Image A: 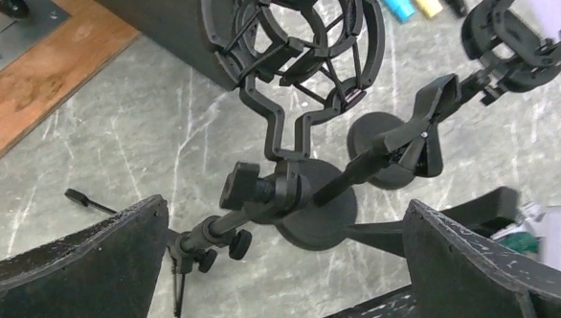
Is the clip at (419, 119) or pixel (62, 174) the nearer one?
the clip at (419, 119)
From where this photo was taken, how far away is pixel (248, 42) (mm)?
about 185 mm
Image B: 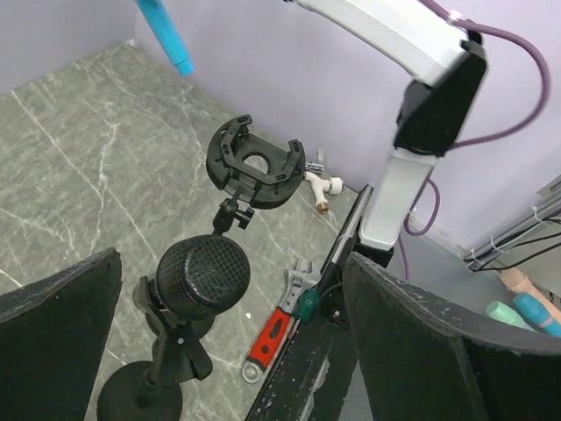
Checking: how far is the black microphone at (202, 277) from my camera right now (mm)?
about 176 mm
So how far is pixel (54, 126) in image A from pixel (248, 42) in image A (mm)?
about 329 mm
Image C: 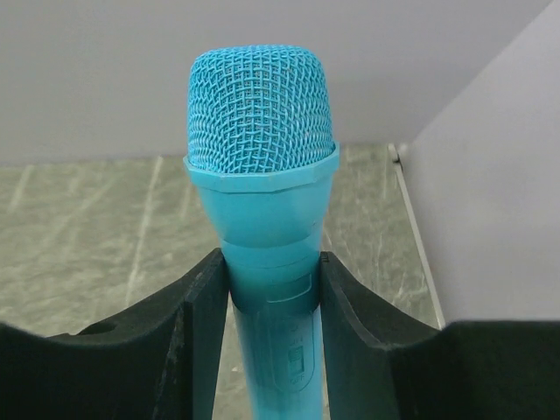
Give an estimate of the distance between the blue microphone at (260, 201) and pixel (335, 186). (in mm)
about 430 mm
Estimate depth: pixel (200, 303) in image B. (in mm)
about 175 mm
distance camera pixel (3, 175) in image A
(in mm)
about 401 mm
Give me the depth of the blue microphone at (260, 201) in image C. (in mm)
about 107 mm
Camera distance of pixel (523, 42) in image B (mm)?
about 648 mm
